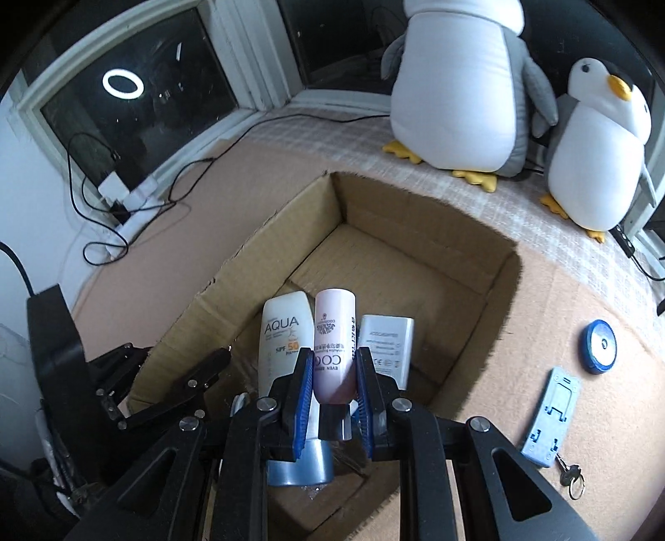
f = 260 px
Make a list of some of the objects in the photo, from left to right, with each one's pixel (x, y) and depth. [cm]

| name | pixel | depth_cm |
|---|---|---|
| white power strip | [134, 225] | 32.3 |
| white sunscreen bottle | [287, 326] | 17.9 |
| white sunscreen bottle | [334, 385] | 10.7 |
| white power adapter | [389, 339] | 15.7 |
| cardboard box | [400, 252] | 21.6 |

